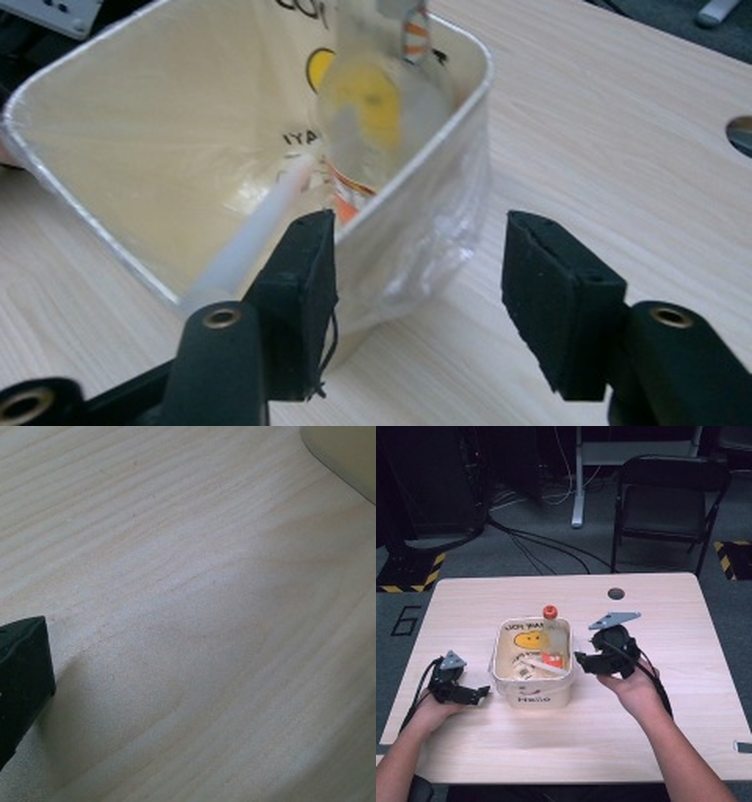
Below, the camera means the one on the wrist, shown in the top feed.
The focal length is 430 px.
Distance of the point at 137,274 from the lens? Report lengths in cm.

About 13.1 cm.

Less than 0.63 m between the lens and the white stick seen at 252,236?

Yes.

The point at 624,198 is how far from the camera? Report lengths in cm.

About 30.0 cm.

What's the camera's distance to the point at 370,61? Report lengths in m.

About 0.167 m.

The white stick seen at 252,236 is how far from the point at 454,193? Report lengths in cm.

About 15.8 cm.

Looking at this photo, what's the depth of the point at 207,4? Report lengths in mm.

About 222 mm.

